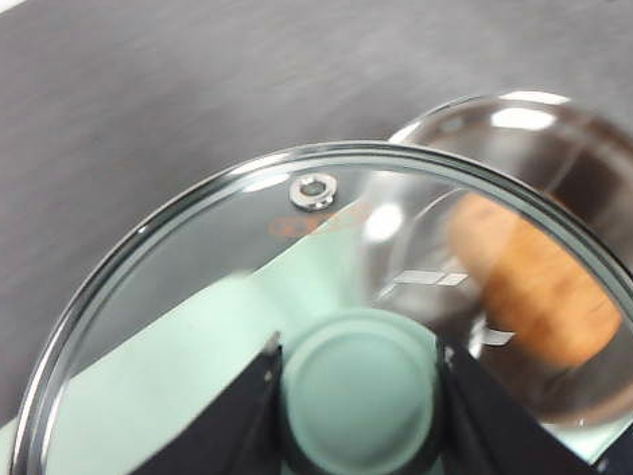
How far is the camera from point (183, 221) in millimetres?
172

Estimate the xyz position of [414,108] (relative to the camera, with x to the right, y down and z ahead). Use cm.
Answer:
(7.4, -9.8, 45.4)

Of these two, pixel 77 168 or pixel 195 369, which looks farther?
pixel 77 168

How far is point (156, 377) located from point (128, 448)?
0.104ft

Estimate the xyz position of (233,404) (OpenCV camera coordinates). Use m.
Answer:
(-0.013, 0.026, 0.097)

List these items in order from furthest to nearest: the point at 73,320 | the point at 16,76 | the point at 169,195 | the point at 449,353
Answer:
1. the point at 16,76
2. the point at 169,195
3. the point at 73,320
4. the point at 449,353

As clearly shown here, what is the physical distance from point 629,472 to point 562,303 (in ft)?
0.39

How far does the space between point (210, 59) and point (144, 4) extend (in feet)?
0.25

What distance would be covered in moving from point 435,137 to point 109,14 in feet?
1.07

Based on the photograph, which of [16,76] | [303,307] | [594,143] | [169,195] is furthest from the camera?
[16,76]

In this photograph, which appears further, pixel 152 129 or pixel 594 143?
pixel 152 129

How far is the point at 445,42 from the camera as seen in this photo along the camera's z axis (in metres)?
0.48

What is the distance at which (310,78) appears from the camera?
46.5 centimetres

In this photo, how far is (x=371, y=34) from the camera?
0.48 meters

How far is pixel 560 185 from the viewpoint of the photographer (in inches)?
12.18

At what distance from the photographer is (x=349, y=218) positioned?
0.19 m

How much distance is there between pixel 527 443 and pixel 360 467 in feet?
0.09

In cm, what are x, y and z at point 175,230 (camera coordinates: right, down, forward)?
(-3.9, -0.2, 17.2)

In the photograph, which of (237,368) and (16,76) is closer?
(237,368)

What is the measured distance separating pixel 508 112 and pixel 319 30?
0.24 m

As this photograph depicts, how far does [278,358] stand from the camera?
0.11m

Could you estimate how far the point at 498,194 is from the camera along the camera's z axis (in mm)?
161

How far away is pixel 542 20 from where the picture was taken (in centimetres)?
48.5
